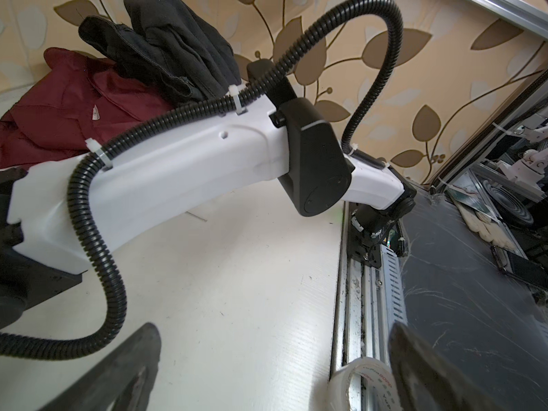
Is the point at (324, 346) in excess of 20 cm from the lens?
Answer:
yes
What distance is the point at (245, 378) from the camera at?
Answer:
27.2 cm from the camera.
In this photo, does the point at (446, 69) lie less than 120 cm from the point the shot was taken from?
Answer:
yes
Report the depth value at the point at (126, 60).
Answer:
The depth is 43.1 cm.
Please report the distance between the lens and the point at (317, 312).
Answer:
The camera is 35.2 cm from the point at (317, 312).
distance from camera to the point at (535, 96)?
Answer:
Roughly 51.2 cm.
